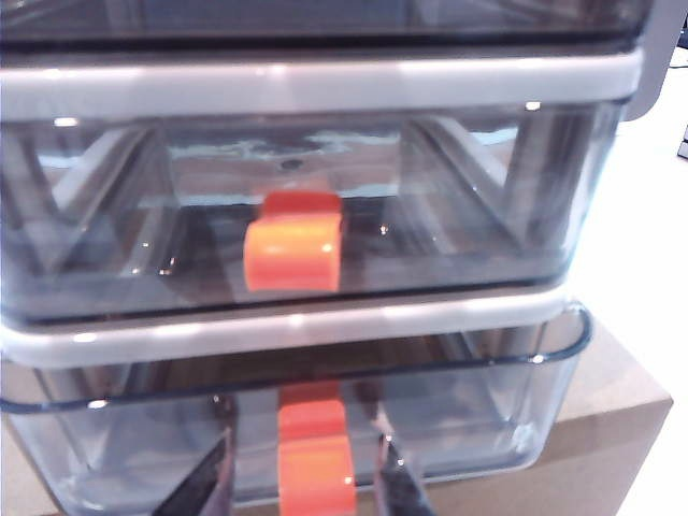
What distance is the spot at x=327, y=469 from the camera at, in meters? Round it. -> It's roughly 0.10 meters from the lens.
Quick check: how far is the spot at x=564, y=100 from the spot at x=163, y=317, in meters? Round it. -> Straight line: 0.09 meters.
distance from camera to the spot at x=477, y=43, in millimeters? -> About 86 millimeters.
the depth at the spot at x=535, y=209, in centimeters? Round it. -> I'd say 11 centimeters.
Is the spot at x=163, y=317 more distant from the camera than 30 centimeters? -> No
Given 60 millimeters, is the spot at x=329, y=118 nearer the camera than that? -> No
